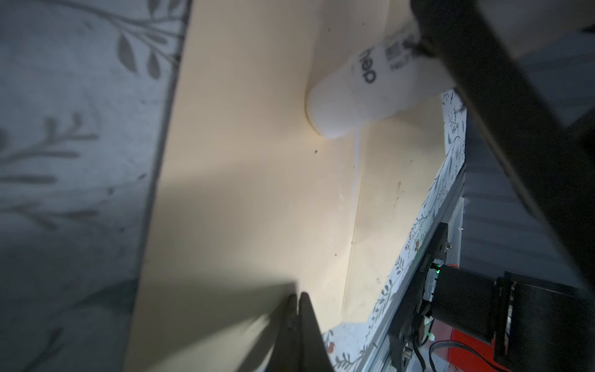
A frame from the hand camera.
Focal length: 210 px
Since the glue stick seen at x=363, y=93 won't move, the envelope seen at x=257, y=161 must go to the right in the image to meet it.
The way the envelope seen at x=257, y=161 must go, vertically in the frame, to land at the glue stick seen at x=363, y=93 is up.
